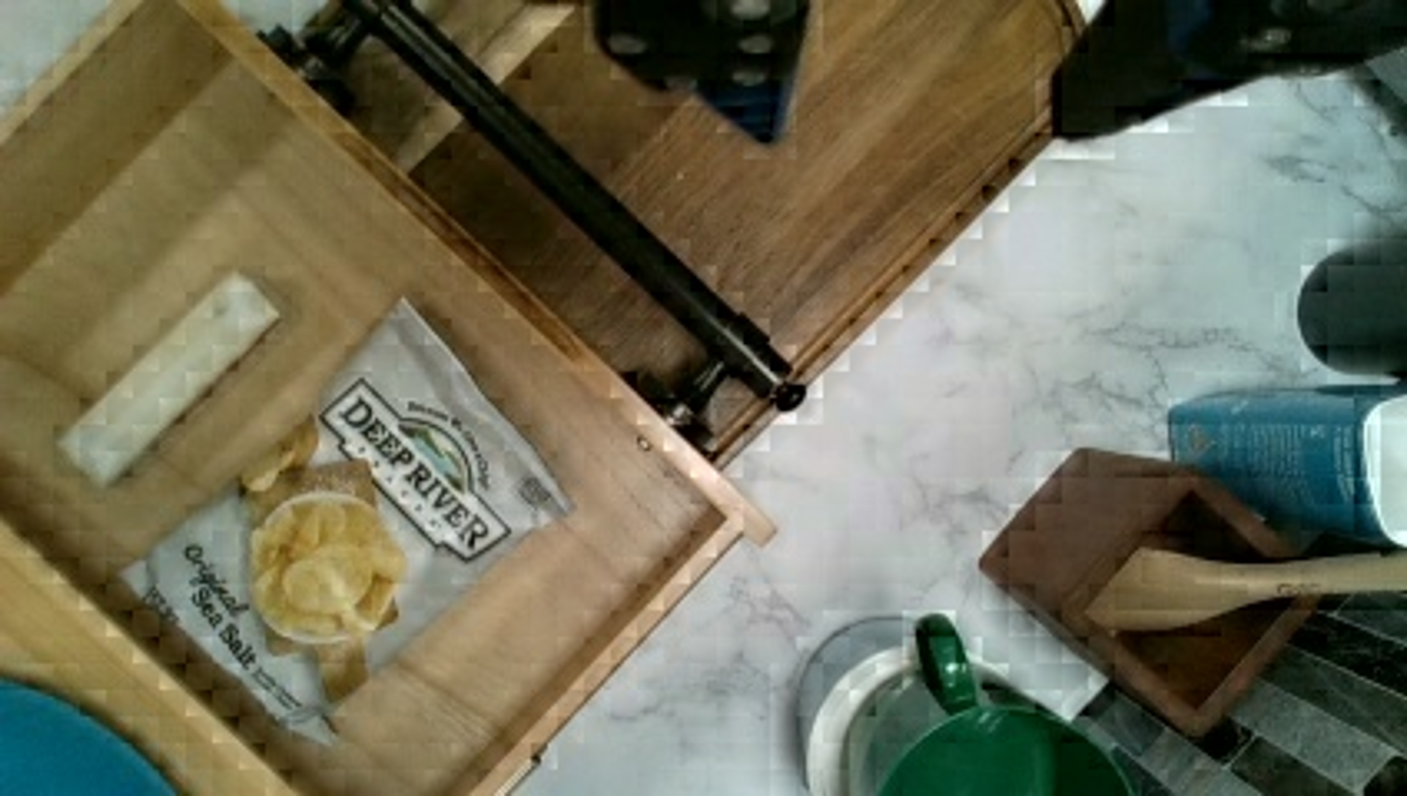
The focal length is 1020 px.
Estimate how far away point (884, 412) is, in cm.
55.4
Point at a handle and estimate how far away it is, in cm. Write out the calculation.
Pixel: (944, 668)
Edge pixels: (925, 617), (960, 710)
Size in the image = √((960 - 925)² + (710 - 617)²) = 99 px
Physical size ≈ 3.8 cm
Depth = focal length · physical size / size in the image = 1020 · 3.8 / 99 = 39.2 cm
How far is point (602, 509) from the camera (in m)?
0.52
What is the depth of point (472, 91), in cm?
45.9
